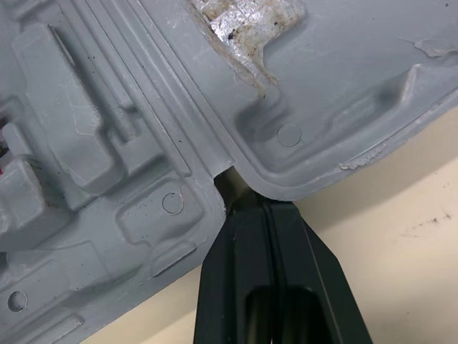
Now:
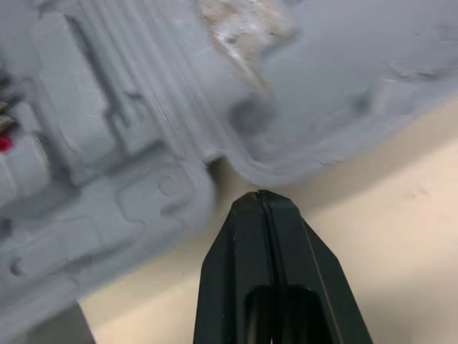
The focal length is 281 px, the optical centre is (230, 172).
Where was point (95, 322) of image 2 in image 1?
out of view
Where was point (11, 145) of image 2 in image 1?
[1, 172]
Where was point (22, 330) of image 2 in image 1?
out of view
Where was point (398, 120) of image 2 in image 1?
moved
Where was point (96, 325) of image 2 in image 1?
out of view
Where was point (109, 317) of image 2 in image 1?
out of view
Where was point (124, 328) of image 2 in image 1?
out of view
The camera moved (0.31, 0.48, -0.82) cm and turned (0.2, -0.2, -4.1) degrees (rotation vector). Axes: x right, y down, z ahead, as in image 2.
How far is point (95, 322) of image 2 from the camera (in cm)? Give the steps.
Same point in image 1: out of view, so can't triangulate
Depth by eye ~ 10.9 cm
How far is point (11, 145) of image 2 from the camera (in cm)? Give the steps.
Same point in image 1: (1, 172)
Lens distortion: small
With the camera's turn undone = (1, 172) rotated by (-0.2, 0.2, 4.1) degrees = (3, 157)
Disparity in y = 157 - 145 = 12 px
Pixels from centre = 157 - 172 = -15 px
Depth = (focal length * move down - pixels from centre * move ahead) / disparity = (281 * 0.48 - (-15) * (-0.82)) / 12 = (134.88 - 12.3) / 12 = 122.58 / 12 = 10.2 cm
